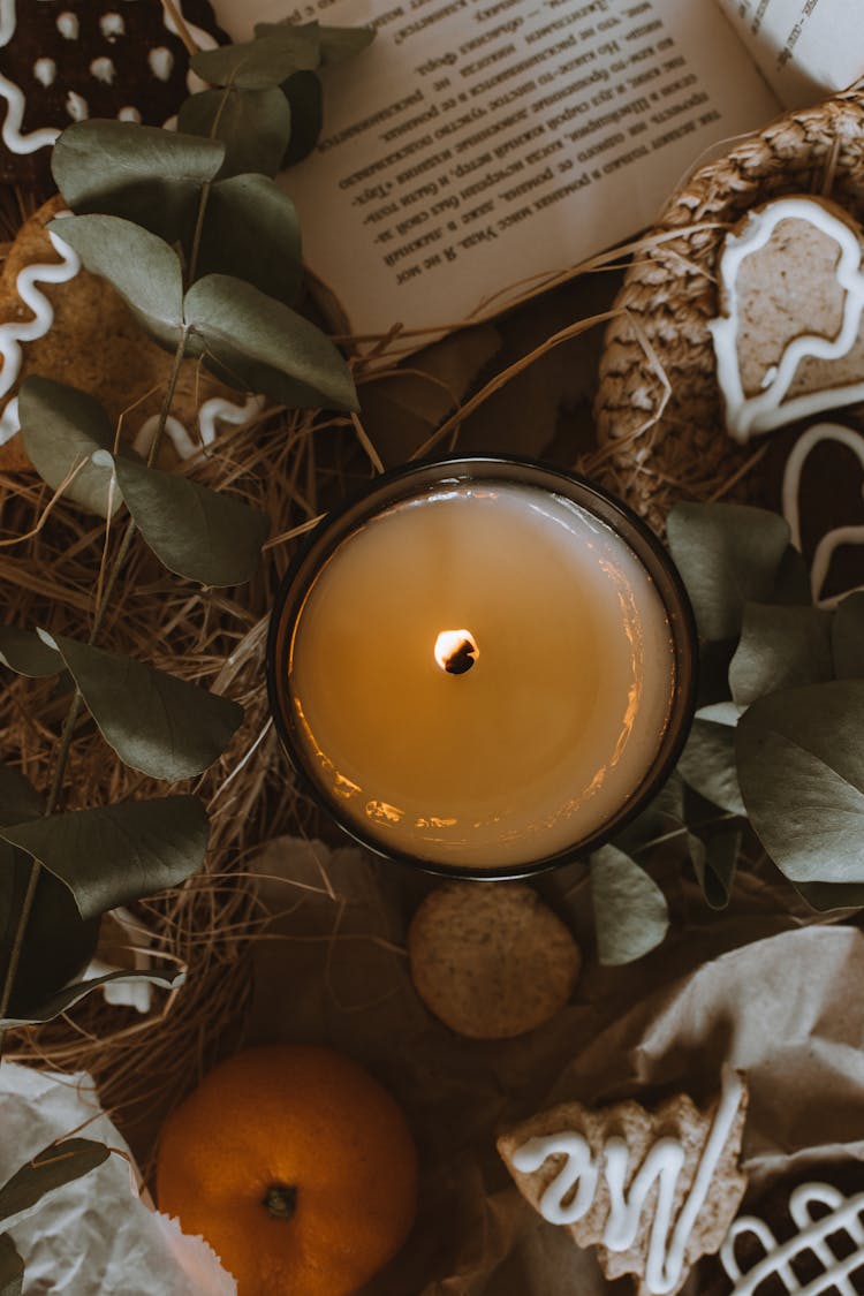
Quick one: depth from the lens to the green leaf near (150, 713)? 32.6 centimetres
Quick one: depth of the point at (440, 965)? 41.0 centimetres
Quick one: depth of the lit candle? 34.4 centimetres
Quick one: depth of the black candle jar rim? 34.4 centimetres
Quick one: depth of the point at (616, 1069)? 39.9 centimetres
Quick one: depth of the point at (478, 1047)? 41.6 centimetres
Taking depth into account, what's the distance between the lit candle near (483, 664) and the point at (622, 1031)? 10.5 centimetres
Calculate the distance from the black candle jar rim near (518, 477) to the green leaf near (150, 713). 8.4 centimetres
